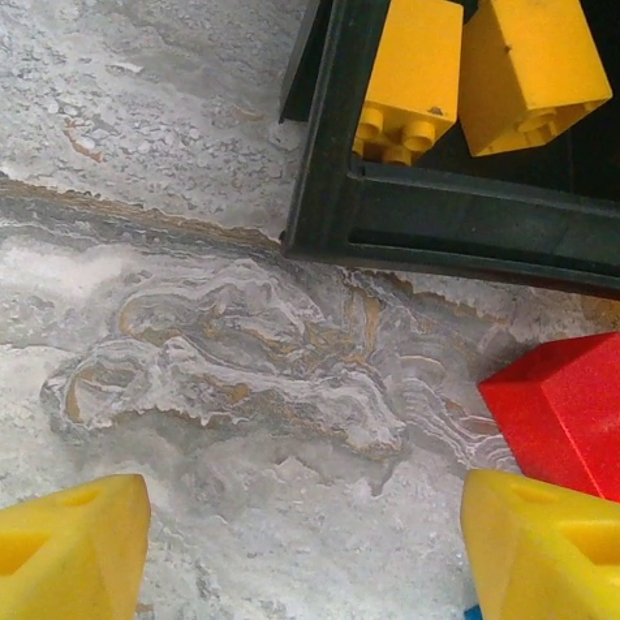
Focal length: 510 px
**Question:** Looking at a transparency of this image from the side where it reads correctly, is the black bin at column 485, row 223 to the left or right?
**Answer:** Right

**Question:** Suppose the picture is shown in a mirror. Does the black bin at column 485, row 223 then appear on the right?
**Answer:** No

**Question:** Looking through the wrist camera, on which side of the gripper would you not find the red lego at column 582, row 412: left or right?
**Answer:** Left

